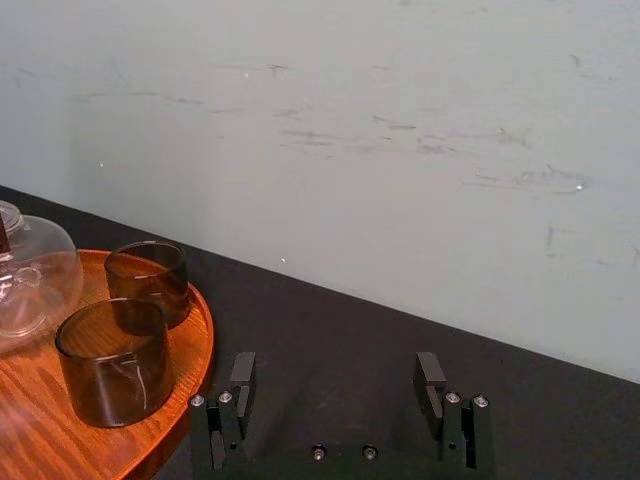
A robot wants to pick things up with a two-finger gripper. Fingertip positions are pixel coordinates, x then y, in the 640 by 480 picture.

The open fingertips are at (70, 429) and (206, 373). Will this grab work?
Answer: No

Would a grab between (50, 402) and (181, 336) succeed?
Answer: Yes

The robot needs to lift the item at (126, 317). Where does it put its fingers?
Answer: [[41, 376], [182, 340]]

